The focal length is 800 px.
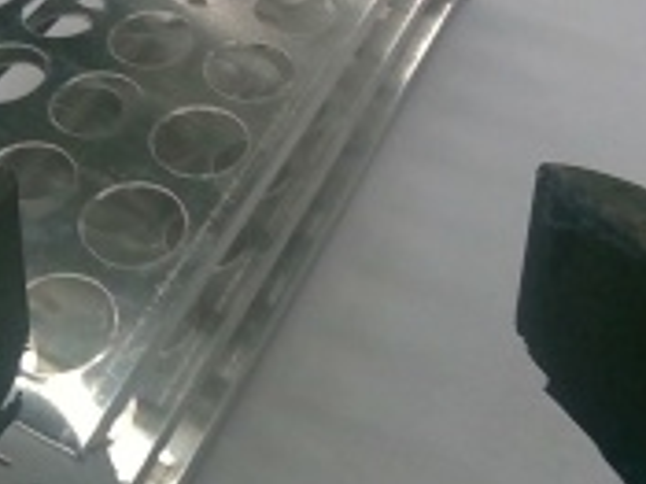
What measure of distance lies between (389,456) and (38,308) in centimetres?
10.1

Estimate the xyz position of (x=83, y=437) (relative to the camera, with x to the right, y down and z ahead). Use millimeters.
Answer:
(-36, 29, 117)

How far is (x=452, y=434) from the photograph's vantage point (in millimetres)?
202

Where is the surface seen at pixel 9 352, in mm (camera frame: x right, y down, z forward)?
(-36, 13, 88)

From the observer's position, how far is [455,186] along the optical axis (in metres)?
0.252

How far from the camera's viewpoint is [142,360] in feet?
0.415

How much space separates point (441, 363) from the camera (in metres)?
0.214

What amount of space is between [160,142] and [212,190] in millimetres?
16

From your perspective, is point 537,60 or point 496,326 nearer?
point 496,326

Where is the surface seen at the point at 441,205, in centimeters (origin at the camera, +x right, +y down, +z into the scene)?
(3.4, -1.1, 24.7)

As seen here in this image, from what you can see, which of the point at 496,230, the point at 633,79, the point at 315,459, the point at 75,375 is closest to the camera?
the point at 75,375

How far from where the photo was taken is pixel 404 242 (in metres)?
0.237

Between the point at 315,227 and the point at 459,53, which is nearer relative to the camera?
the point at 315,227

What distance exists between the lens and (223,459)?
192 millimetres

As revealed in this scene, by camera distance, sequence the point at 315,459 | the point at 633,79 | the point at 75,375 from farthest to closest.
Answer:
the point at 633,79, the point at 315,459, the point at 75,375

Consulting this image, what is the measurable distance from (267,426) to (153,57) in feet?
0.305

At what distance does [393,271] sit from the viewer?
0.755 feet

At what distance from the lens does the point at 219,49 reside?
17.1 centimetres

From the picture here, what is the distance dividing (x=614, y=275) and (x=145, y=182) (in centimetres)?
8.7

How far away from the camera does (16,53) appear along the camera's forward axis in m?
0.167

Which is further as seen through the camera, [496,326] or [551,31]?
[551,31]

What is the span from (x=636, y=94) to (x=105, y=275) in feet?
0.699

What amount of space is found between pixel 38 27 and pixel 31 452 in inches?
3.78
